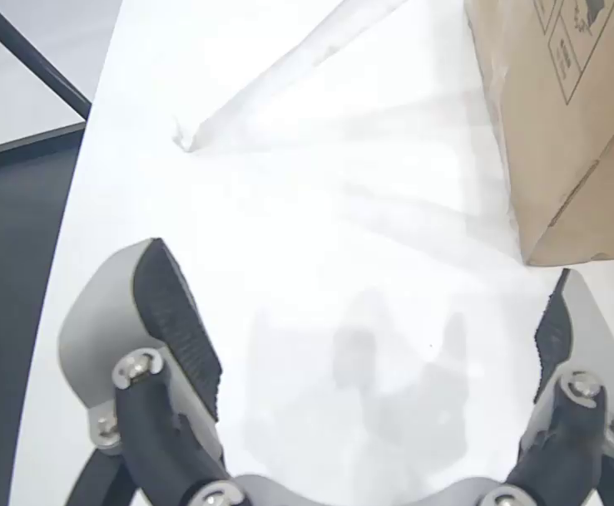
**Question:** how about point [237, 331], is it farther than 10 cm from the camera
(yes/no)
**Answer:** Yes.

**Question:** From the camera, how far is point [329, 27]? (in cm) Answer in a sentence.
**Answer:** From the look of it, point [329, 27] is 19.1 cm from the camera.

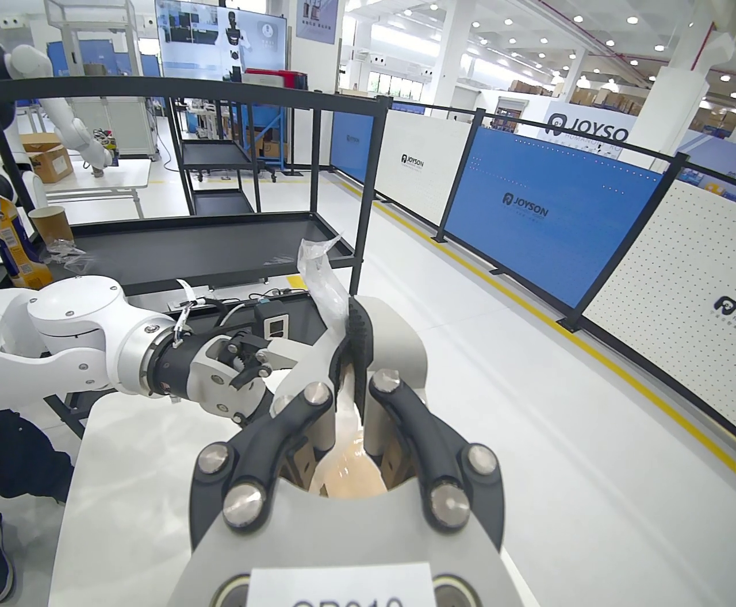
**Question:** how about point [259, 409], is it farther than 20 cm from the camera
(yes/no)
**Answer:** Yes.

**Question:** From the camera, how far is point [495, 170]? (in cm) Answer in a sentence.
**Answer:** From the look of it, point [495, 170] is 211.7 cm from the camera.

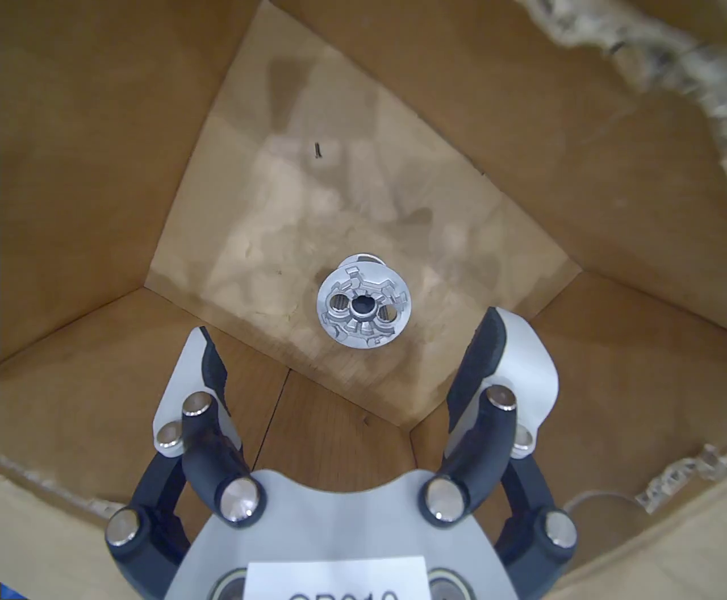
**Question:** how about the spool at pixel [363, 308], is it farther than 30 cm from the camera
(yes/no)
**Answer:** No.

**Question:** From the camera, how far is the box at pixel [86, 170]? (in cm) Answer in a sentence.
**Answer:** From the look of it, the box at pixel [86, 170] is 12.0 cm from the camera.

